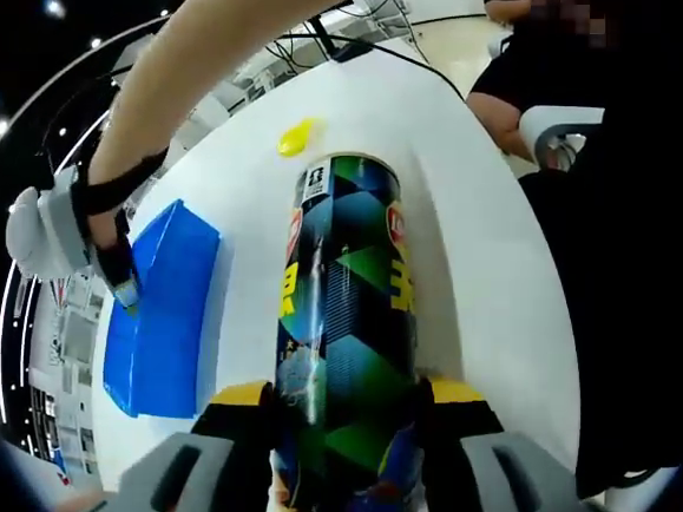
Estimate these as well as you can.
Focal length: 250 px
From the viewpoint of this shot, is the point at [499, 427] under 10 centimetres away? (Y/N) Answer: Y
The point at [386, 388] and the point at [189, 136]: which one is nearer to the camera? Answer: the point at [386, 388]
For the point at [519, 353] and the point at [145, 192], which is farther from the camera? Answer: the point at [145, 192]
distance from camera to the point at [422, 301]? Give it in centimeters. Answer: 14.2 centimetres
